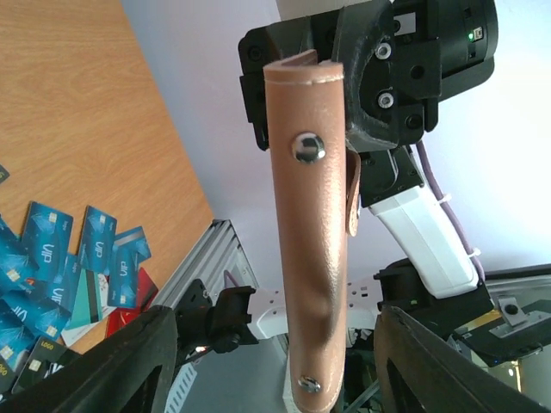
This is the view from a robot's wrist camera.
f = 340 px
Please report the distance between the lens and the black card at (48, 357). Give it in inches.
14.0 in
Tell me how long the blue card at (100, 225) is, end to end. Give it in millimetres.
83 mm
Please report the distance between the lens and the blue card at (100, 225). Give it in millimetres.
462 mm
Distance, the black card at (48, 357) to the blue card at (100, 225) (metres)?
0.171 m
